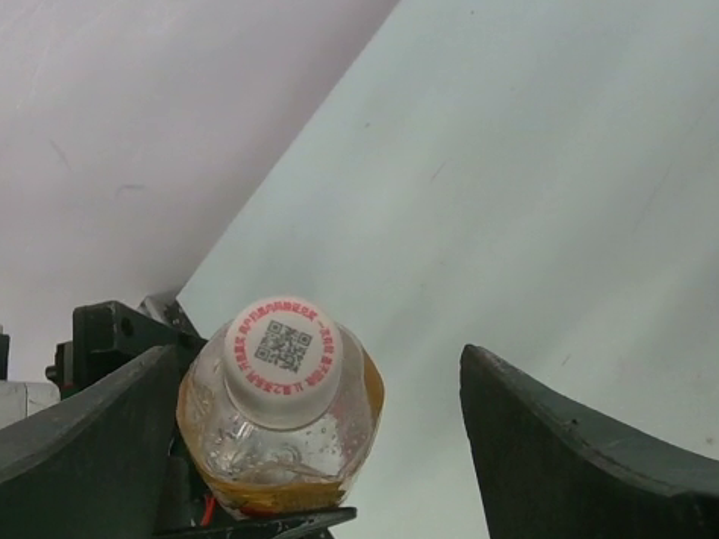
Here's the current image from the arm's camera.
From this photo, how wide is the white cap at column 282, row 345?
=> 32 millimeters
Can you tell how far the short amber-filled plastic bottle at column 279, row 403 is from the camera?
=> 159 millimeters
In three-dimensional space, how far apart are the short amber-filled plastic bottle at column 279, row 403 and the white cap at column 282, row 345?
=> 15 millimeters
